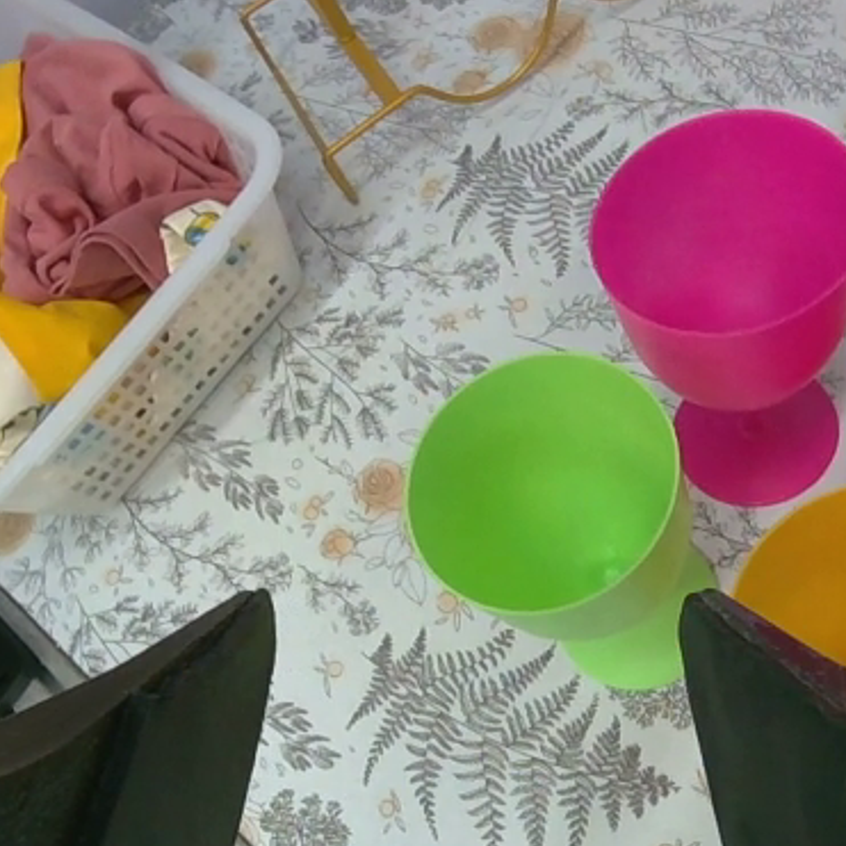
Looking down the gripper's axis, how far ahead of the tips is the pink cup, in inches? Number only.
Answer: 7.9
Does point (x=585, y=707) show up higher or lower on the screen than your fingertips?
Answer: lower
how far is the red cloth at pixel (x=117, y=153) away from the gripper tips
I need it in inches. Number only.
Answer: 16.6
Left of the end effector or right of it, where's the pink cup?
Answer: right
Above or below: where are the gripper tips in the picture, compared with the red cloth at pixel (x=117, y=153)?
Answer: below
